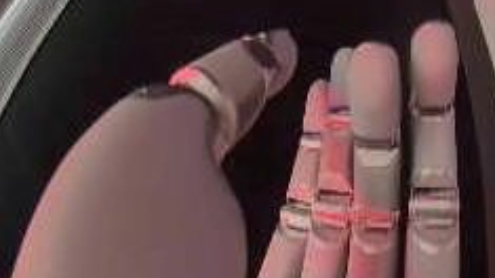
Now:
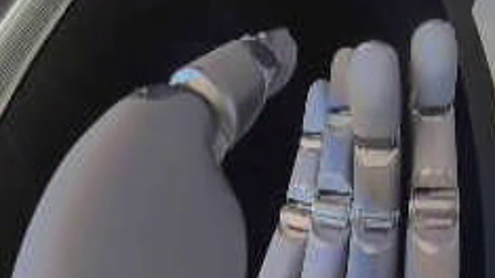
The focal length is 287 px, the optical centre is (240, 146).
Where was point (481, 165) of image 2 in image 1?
[483, 158]
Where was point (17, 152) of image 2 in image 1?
[18, 149]
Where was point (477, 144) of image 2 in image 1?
[478, 136]
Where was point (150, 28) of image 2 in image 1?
[150, 23]
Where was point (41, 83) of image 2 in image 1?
[41, 80]
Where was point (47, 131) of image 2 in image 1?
[47, 128]
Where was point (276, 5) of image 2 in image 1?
[276, 2]
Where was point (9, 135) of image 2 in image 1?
[10, 133]
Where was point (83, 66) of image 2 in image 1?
[83, 62]
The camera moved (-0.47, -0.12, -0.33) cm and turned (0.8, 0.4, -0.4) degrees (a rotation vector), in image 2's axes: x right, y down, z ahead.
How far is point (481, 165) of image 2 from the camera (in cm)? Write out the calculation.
Match in image 1: (483, 158)
Lens distortion: too large to triangulate
Estimated depth ≈ 29.9 cm
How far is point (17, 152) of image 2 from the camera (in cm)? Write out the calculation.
Match in image 1: (18, 149)
Lens distortion: too large to triangulate
Estimated depth ≈ 84.7 cm
